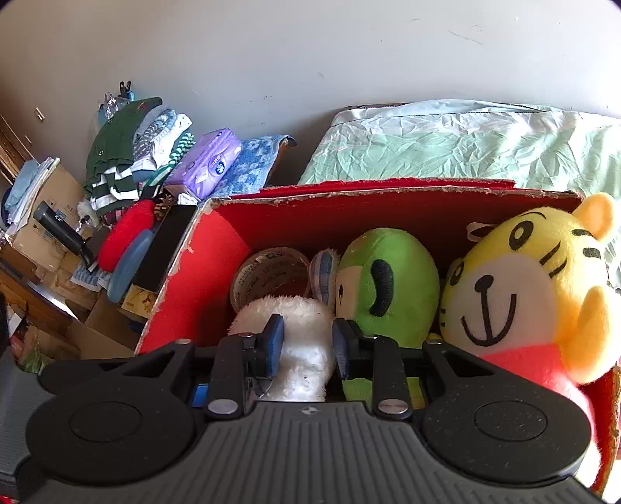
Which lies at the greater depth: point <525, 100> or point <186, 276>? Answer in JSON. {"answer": "point <525, 100>"}
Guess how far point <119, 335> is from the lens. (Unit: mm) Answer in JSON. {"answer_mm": 1065}
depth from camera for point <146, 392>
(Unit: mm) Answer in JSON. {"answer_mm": 55}
